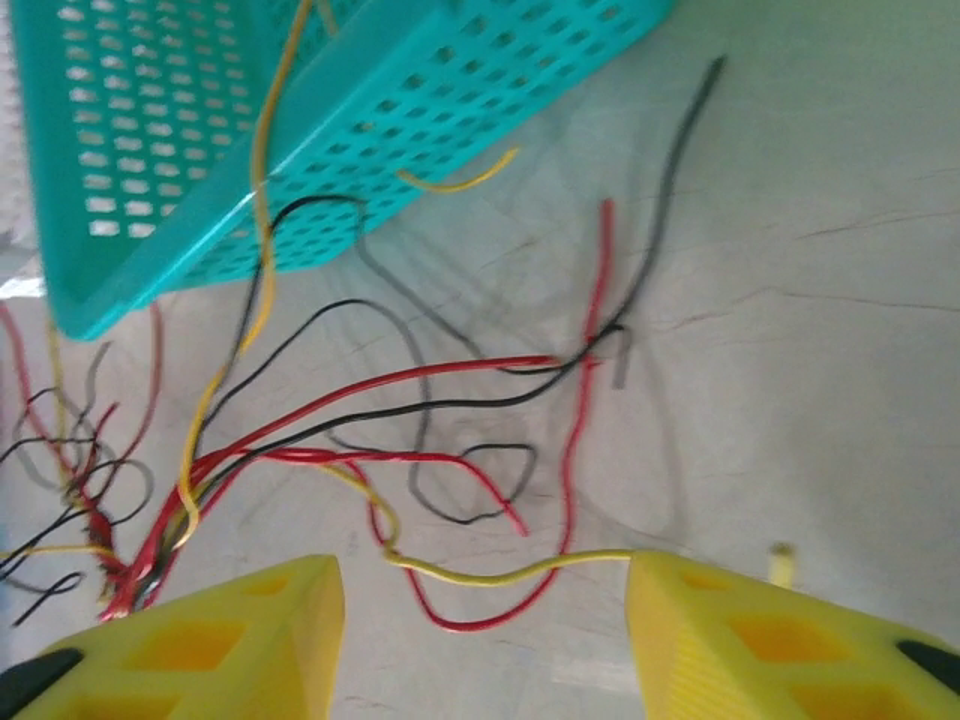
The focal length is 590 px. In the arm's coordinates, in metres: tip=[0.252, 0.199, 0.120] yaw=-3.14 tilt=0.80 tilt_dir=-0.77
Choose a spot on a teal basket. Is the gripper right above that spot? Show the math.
Teal basket: pixel (144, 90)
Where the gripper would land: (692, 492)
Offset right in the picture ≈ -0.215 m
Offset up in the picture ≈ 0.170 m
Picture right, in the arm's axes = (cos(yaw), sin(yaw)) = (cos(-3.14), sin(-3.14)) = (-1.000, -0.002)
Picture up, in the arm's axes = (-sin(yaw), cos(yaw)) = (0.002, -1.000)
Move = offset right × picture right + offset up × picture up = -0.215 × (-1.000, -0.002) + 0.170 × (0.002, -1.000) = (0.215, -0.170) m
New position = tip + move = (0.252, 0.199) + (0.215, -0.170) = (0.467, 0.029) m
Length of the move = √(0.215² + (-0.170)²) = 0.274 m
Lined up (within 0.02 m)? 0.274 ≥ 0.02, so no
